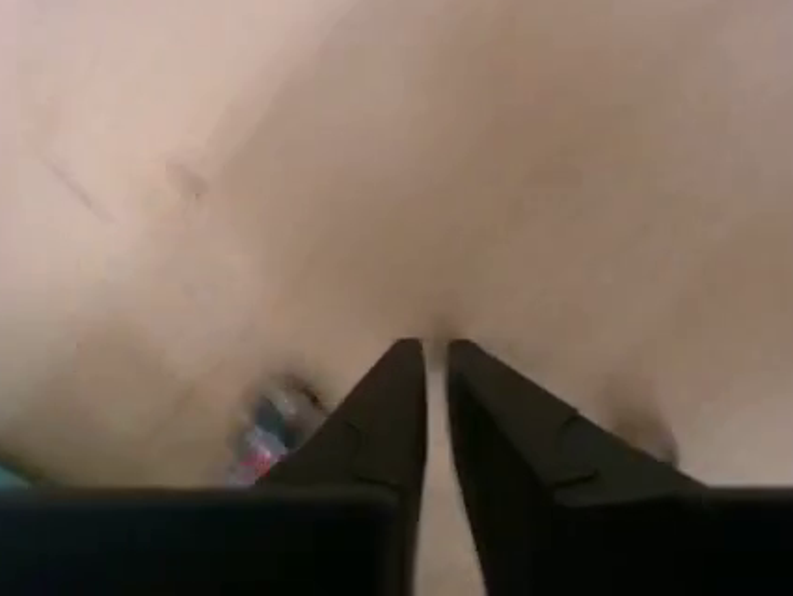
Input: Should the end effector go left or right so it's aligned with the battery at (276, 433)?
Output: Left.
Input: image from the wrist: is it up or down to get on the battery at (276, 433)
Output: Down.
